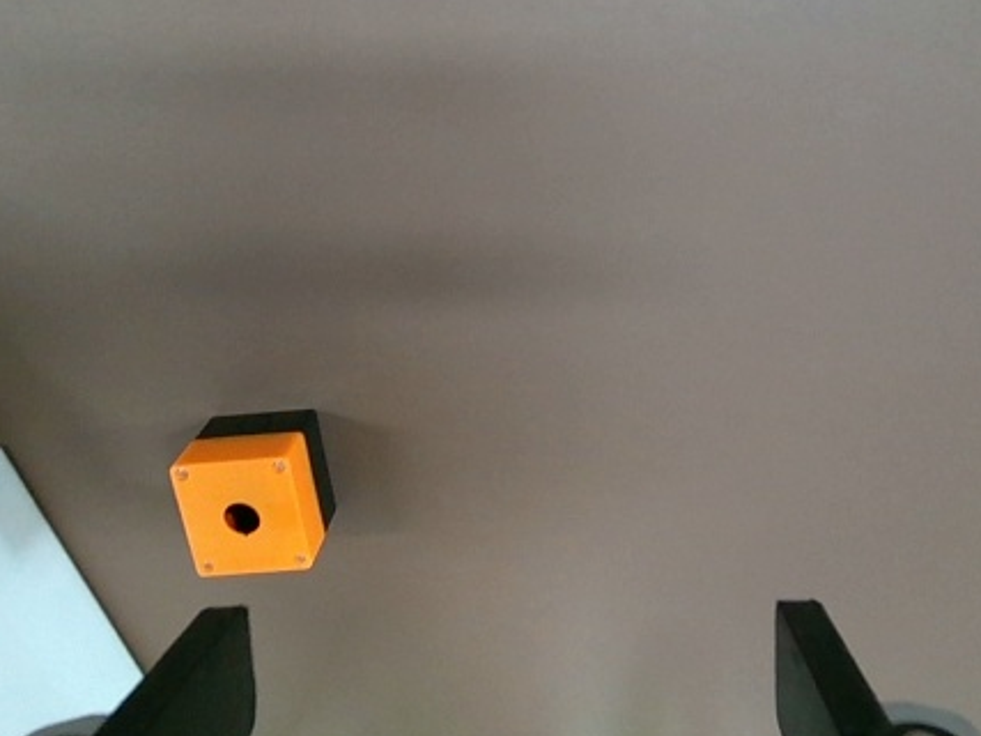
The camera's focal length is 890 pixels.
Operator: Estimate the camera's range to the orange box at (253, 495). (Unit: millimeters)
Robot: 529 mm
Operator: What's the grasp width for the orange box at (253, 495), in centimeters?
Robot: 9.2 cm
